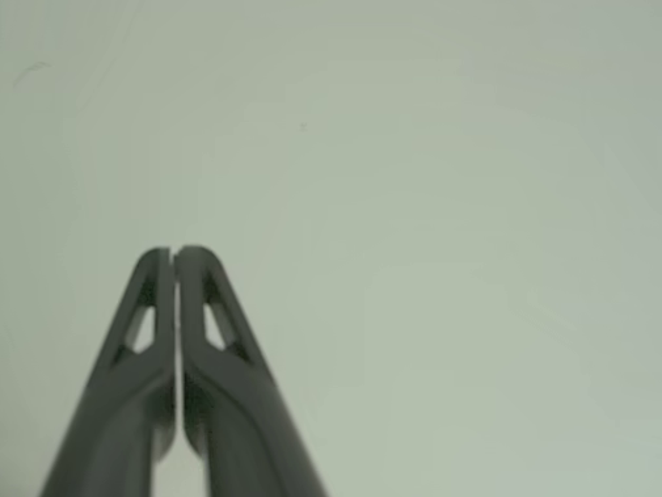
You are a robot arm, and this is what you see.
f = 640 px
<question>Looking at this photo, what's the depth of the point at (438,353)? (Unit: inches) Just the number.</question>
<answer>30.7</answer>
<question>Checking: how far is the point at (400,66) from my camera right now? (Unit: inches) Just the number.</question>
<answer>23.0</answer>
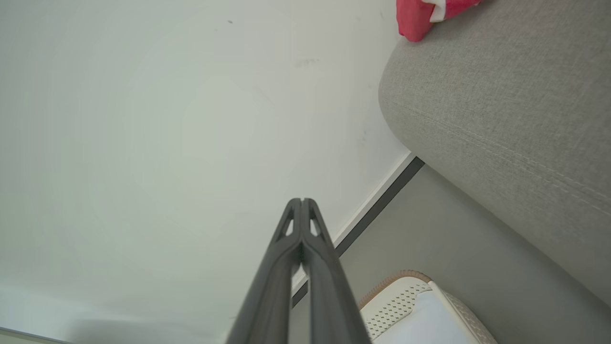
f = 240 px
<question>Looking at this photo, what's the depth of the clothing at (420,15)? (Unit: inches) Just the number.</question>
<answer>10.1</answer>
<question>Checking: how far is the seat at (500,110) from my camera right now? (Unit: inches) Just the number.</question>
<answer>7.3</answer>
